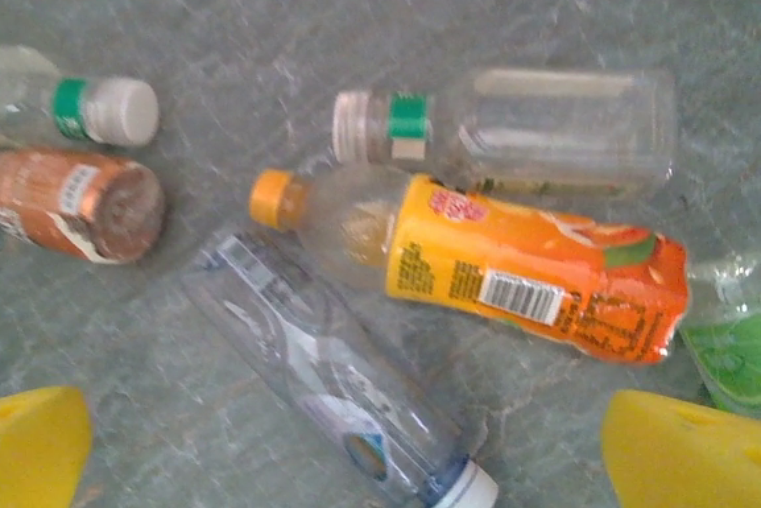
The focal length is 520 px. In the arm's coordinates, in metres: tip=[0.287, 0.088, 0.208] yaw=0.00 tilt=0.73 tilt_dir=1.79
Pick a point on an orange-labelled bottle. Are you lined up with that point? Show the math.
Orange-labelled bottle: pixel (511, 277)
Going straight down, the gripper lands at: (410, 375)
Error right in the picture ≈ 0.046 m
Error up in the picture ≈ 0.042 m
Picture right, in the arm's axes = (cos(yaw), sin(yaw)) = (cos(0.00), sin(0.00)) = (1.000, 0.000)
Picture up, in the arm's axes = (-sin(yaw), cos(yaw)) = (0.000, 1.000)
Move = error right × picture right + error up × picture up = 0.046 × (1.000, 0.000) + 0.042 × (0.000, 1.000) = (0.046, 0.042) m
Target = tip + move = (0.287, 0.088) + (0.046, 0.042) = (0.333, 0.130) m
Length of the move = √(0.046² + 0.042²) = 0.062 m
Lined up (within 0.02 m)? 0.062 ≥ 0.02, so no
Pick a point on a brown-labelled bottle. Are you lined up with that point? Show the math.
Brown-labelled bottle: pixel (63, 203)
Going straight down, the gripper lands at: (410, 375)
Error right in the picture ≈ -0.173 m
Error up in the picture ≈ 0.085 m
Picture right, in the arm's axes = (cos(yaw), sin(yaw)) = (cos(0.00), sin(0.00)) = (1.000, 0.000)
Picture up, in the arm's axes = (-sin(yaw), cos(yaw)) = (0.000, 1.000)
Move = error right × picture right + error up × picture up = -0.173 × (1.000, 0.000) + 0.085 × (0.000, 1.000) = (-0.173, 0.085) m
Target = tip + move = (0.287, 0.088) + (-0.173, 0.085) = (0.114, 0.173) m
Length of the move = √((-0.173)² + 0.085²) = 0.193 m
Lined up (within 0.02 m)? 0.193 ≥ 0.02, so no
